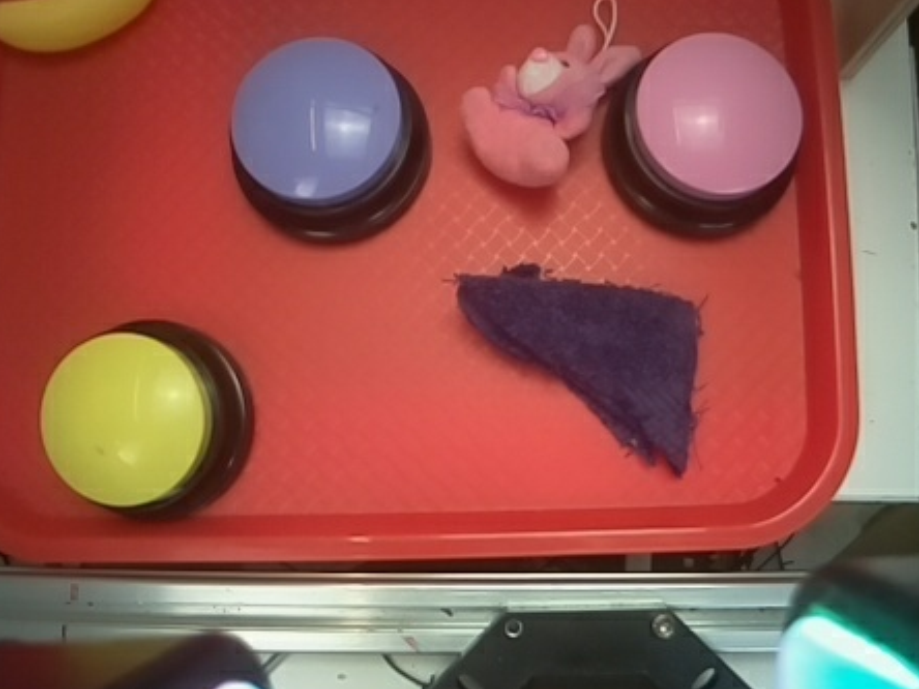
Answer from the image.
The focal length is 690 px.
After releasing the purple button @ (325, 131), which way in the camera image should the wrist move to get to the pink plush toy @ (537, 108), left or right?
right

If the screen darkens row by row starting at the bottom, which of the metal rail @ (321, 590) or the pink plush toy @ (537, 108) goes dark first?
the metal rail

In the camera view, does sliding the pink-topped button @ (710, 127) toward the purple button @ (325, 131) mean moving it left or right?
left

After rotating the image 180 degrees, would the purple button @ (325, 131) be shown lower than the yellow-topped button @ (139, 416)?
yes

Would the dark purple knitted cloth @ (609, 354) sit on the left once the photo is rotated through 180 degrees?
yes

